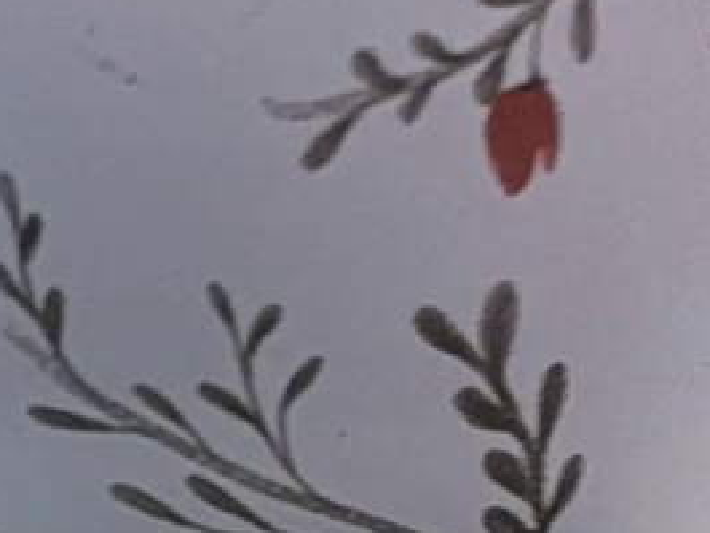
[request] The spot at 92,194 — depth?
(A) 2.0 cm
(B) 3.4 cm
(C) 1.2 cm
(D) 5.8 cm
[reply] (D)
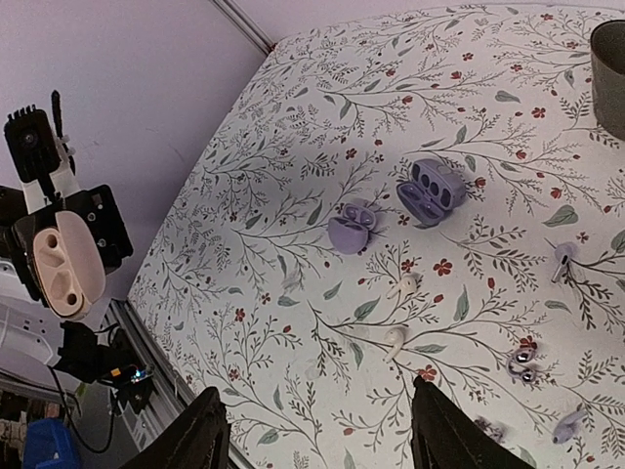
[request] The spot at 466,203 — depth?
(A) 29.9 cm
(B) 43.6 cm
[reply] (A)
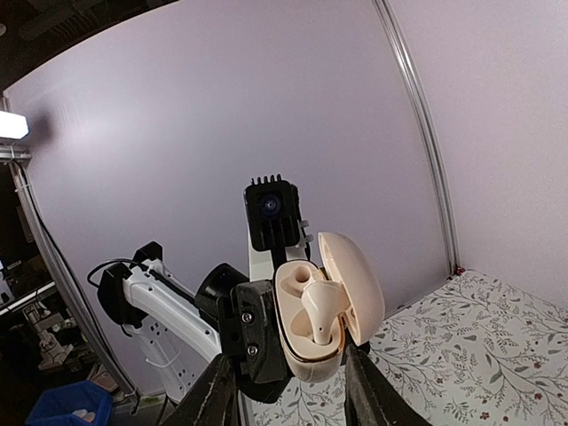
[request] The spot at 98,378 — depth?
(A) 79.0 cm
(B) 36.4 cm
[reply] (A)
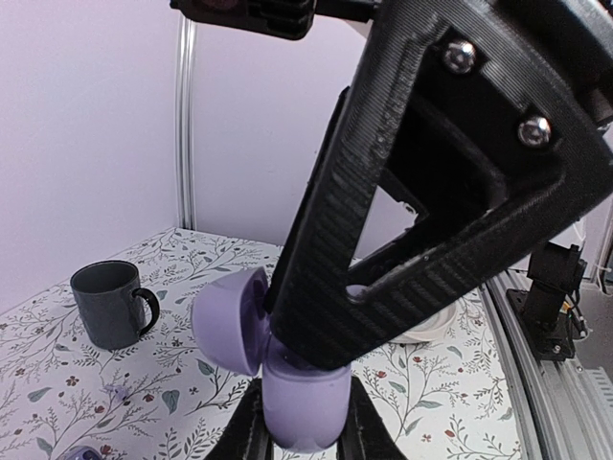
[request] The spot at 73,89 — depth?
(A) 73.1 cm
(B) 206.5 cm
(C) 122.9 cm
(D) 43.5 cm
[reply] (D)
